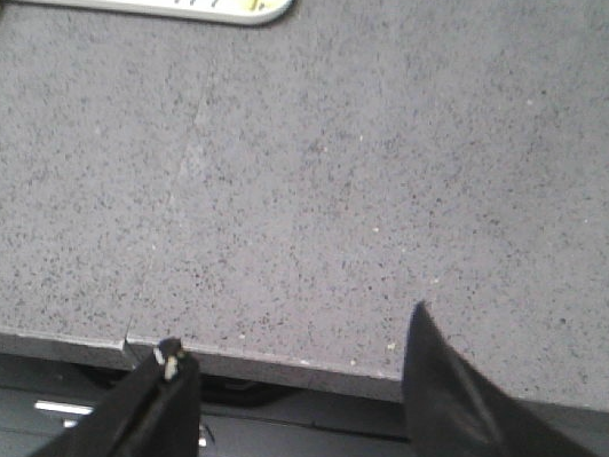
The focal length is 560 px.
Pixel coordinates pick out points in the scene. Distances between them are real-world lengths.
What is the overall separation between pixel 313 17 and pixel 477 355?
11.10 inches

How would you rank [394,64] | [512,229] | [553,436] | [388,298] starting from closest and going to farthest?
[553,436] → [388,298] → [512,229] → [394,64]

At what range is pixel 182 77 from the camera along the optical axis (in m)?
0.40

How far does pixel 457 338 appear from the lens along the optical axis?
30.5 cm

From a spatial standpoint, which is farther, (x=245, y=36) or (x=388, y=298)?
(x=245, y=36)

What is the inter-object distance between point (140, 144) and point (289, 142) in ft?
0.32

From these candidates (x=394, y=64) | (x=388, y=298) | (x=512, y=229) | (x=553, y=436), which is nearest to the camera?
(x=553, y=436)

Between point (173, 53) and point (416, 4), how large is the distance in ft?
0.64

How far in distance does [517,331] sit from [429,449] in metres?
0.23

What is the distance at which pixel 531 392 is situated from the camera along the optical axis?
0.959 ft

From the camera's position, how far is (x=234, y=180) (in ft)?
1.17

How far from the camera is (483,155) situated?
1.218 feet

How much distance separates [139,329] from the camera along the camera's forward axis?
0.30m

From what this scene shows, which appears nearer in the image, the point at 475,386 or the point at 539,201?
the point at 475,386

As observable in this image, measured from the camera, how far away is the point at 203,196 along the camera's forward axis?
1.143 feet

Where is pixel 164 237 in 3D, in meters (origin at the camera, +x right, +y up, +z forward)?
(-0.083, -0.005, 0.332)

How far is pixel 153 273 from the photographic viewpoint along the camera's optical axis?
1.050 feet

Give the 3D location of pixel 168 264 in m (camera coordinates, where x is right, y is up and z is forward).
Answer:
(-0.078, -0.020, 0.323)

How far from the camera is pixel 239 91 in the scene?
1.299ft

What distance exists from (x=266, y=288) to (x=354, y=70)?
0.18 metres

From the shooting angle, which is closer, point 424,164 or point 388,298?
point 388,298

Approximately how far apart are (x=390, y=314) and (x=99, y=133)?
0.735ft

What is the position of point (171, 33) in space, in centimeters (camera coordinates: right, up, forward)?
(-10.1, 14.8, 42.5)
